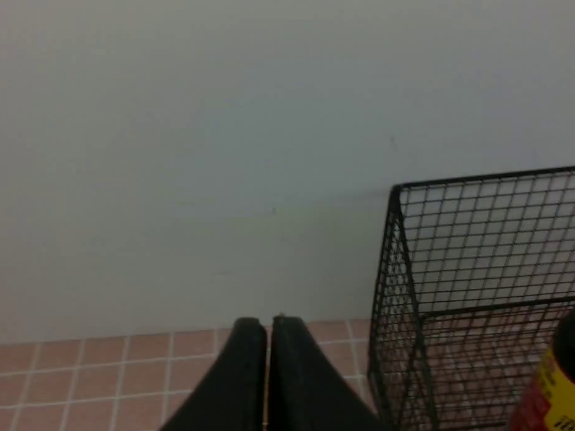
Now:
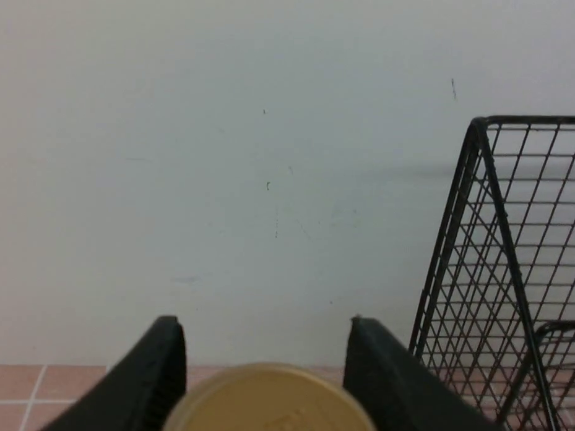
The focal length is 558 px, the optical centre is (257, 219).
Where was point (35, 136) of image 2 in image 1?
[129, 193]
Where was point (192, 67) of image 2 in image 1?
[230, 142]
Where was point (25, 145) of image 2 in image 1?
[123, 199]
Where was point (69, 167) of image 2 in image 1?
[152, 209]
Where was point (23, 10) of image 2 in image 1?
[118, 122]
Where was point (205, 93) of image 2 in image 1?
[240, 157]
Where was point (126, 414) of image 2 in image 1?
on the gripper
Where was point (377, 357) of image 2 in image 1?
on the gripper
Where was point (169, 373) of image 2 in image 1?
on the gripper
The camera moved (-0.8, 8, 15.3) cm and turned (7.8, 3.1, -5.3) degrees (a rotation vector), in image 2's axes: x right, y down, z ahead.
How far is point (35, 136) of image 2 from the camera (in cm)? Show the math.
In image 1: (129, 193)
Lens distortion: small
With the camera's turn undone = (129, 193) rotated by (-7.8, -3.1, 5.3) degrees = (96, 256)
Shift in y = 256 - 136 = 120 px
Pixels from centre = 256 - 219 = 37 px
Depth = (focal length * move down - pixels from centre * move ahead) / shift = (558 * 8 - 37 * 15.3) / 120 = (4464 - 566.1) / 120 = 3897.9 / 120 = 32.5 cm
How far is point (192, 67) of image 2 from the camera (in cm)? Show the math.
In image 1: (230, 142)
Lens distortion: small
With the camera's turn undone = (230, 142) rotated by (-7.8, -3.1, 5.3) degrees = (204, 215)
Shift in y = 215 - 67 = 148 px
Pixels from centre = 215 - 219 = -4 px
Depth = (focal length * move down - pixels from centre * move ahead) / shift = (558 * 8 - (-4) * 15.3) / 148 = (4464 - (-61.2)) / 148 = 4525.2 / 148 = 30.6 cm
